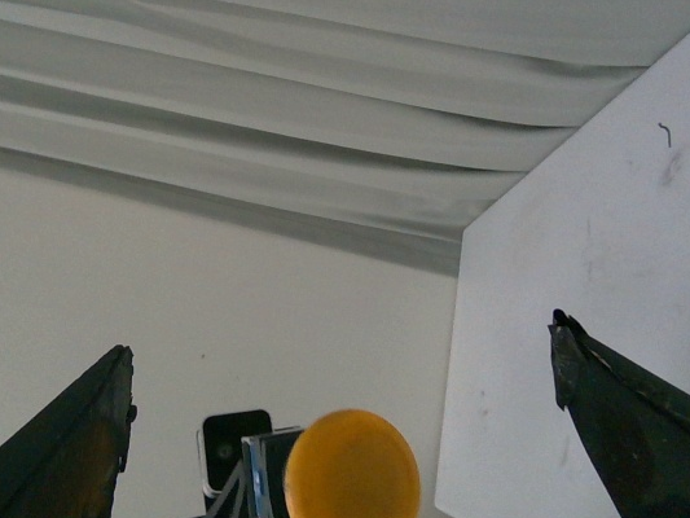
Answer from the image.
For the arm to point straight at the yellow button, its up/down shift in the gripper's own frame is 4.8 centimetres down.
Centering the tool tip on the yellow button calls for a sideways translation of 1.0 centimetres right.
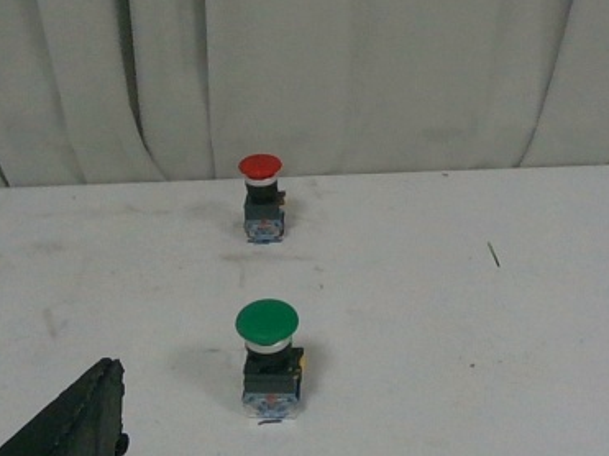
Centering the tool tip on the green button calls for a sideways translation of 3.5 centimetres left.
